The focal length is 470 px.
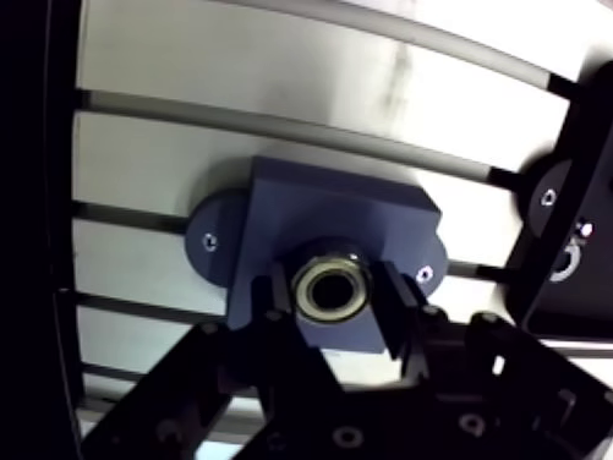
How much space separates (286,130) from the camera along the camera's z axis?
18.9 centimetres

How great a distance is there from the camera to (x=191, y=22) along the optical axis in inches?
6.21

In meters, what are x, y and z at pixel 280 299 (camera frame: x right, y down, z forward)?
(-0.008, 0.022, 0.149)

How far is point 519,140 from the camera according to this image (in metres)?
0.195

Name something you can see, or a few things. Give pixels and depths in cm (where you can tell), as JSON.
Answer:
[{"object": "metal ring bearing", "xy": [330, 290]}, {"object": "blue housing", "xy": [339, 211], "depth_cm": 17.5}]

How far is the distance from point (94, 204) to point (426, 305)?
0.146 metres

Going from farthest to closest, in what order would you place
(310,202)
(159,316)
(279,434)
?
1. (159,316)
2. (310,202)
3. (279,434)

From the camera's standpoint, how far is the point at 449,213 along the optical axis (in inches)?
8.28

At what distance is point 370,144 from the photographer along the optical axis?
0.196 meters

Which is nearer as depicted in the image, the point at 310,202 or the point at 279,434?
the point at 279,434

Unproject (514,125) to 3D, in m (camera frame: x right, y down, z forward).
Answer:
(0.093, -0.046, 0.191)

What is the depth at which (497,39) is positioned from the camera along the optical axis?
0.172 metres

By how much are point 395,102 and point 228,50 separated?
2.70 inches

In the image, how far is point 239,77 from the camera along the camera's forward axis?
0.170m

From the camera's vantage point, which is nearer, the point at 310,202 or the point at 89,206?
the point at 310,202

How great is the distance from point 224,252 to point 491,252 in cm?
13.1

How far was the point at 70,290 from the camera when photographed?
0.682 ft

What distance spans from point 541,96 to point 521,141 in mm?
23
